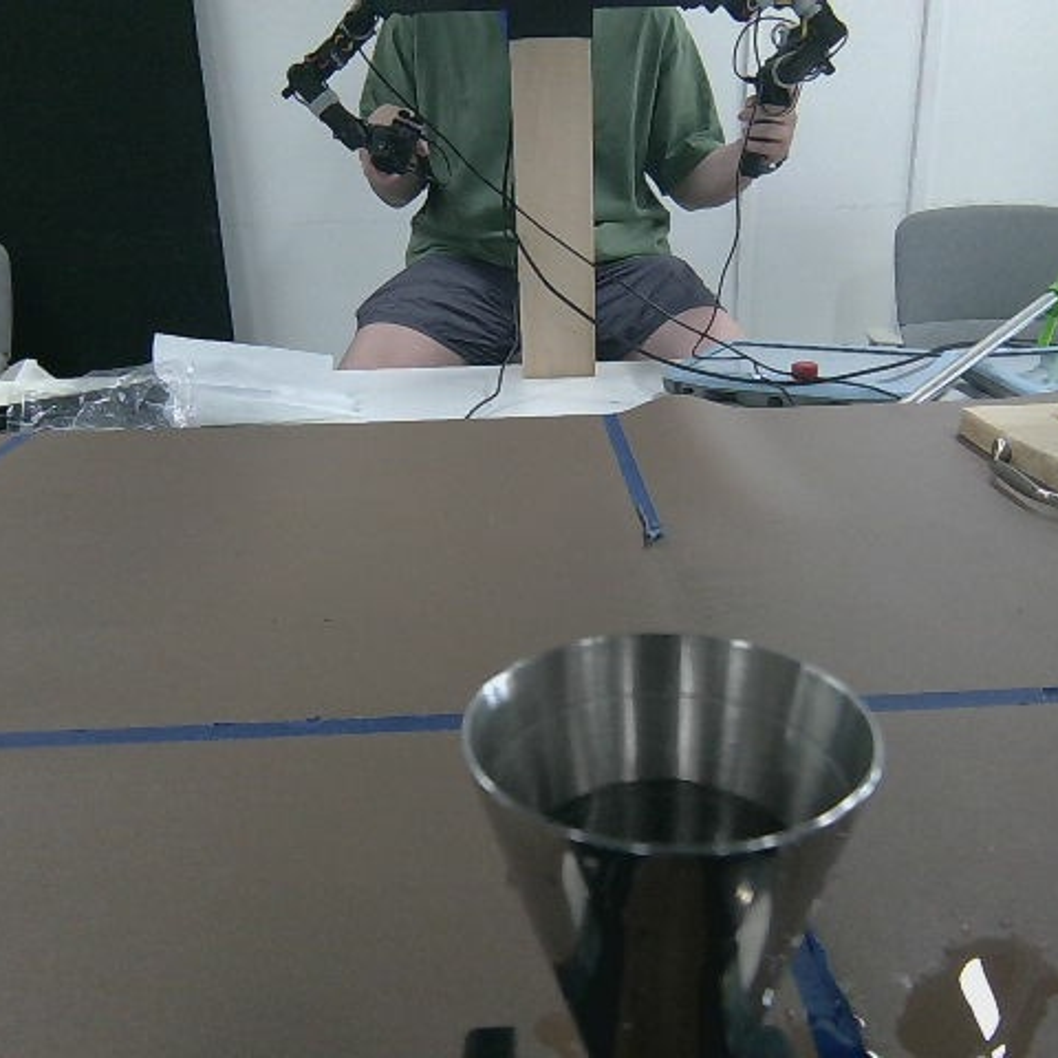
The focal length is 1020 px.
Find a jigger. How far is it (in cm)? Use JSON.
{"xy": [673, 783], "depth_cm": 20.8}
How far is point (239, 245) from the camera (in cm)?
243.5
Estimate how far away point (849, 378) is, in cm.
111.1
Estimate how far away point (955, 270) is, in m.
2.267
